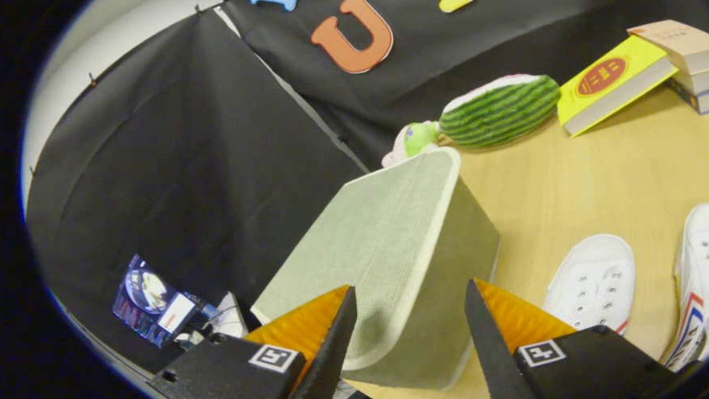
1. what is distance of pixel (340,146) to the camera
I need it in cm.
121.8
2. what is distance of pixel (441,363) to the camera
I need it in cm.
17.8
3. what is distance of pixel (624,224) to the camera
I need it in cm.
17.0
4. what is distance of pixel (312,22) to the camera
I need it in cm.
72.8
